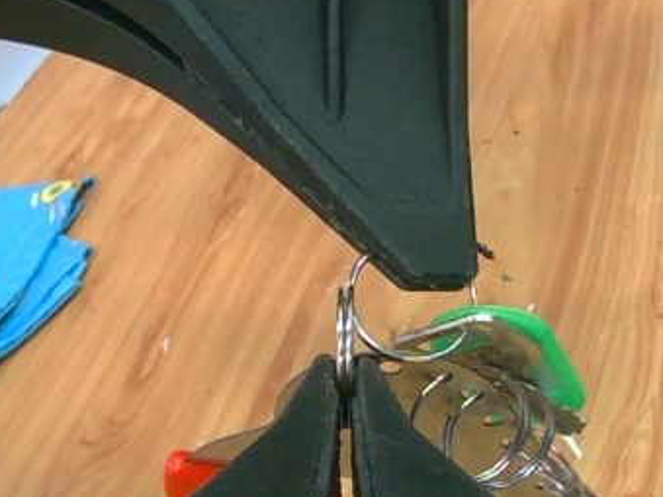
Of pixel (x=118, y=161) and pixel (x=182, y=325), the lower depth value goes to pixel (x=182, y=325).
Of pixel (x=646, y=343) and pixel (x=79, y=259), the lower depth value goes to pixel (x=646, y=343).
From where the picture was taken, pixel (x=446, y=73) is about 152 mm away.
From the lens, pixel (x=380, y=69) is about 153 mm away.
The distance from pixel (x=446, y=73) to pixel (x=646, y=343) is 273 mm.
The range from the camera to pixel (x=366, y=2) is 157 mm.
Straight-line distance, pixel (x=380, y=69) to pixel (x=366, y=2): 14 mm.
